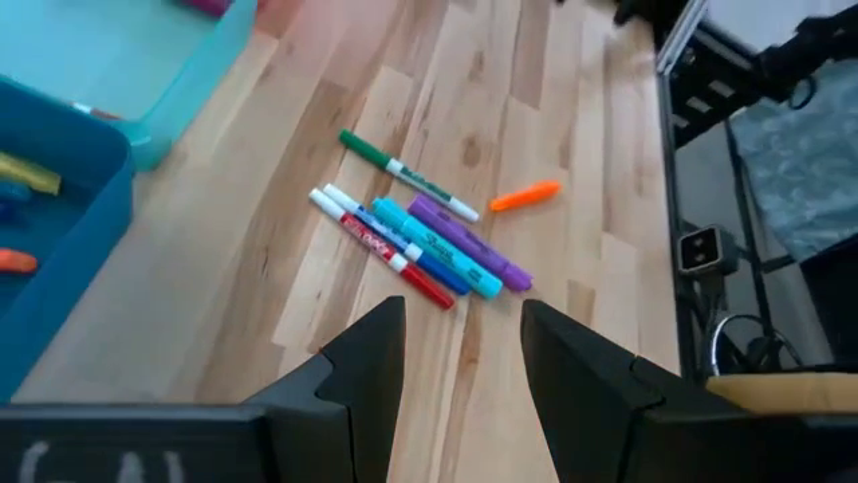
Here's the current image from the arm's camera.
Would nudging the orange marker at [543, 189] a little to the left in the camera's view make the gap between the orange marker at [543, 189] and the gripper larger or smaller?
Smaller.
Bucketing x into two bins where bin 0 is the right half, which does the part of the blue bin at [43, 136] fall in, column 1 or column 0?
Column 1.
